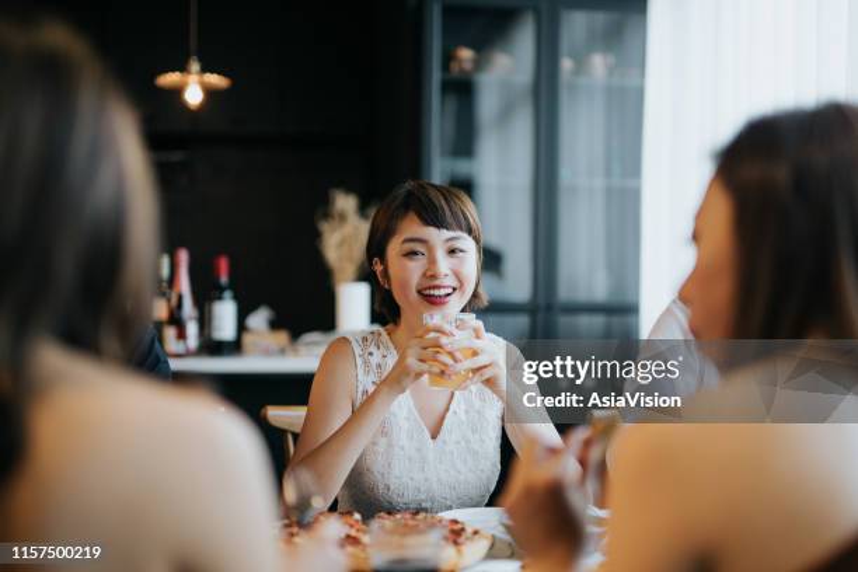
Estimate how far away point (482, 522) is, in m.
1.146
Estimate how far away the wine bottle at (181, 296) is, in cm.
294.7
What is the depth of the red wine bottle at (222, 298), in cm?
294.7
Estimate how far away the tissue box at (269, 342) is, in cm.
299.8
